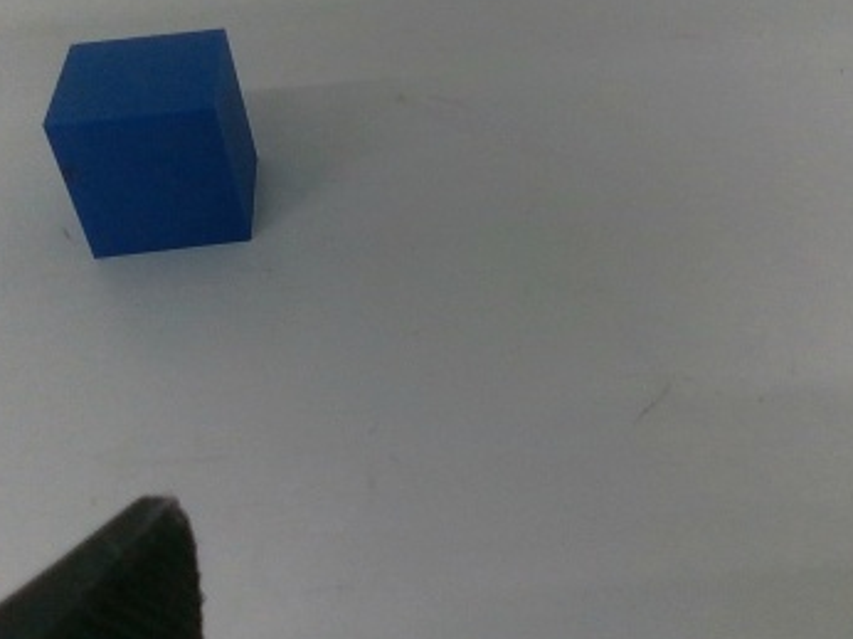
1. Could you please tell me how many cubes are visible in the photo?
One cube.
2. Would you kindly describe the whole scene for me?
A plain blue cube rests on a pale, mostly bare surface with a few faint marks, towards the upper left of the view. At the lower left corner, a dark, ridged tip pokes into view, which is probably part of the gripper. The lighting is rather dim, and the rest of the surface is empty.
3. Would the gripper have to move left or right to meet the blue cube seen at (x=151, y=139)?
left
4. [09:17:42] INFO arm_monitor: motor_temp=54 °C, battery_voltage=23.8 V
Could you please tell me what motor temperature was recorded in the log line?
The recorded motor temperature was 54 °C.
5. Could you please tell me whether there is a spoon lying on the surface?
No, there isn't.
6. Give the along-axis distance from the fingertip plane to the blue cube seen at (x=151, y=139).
23.4 cm
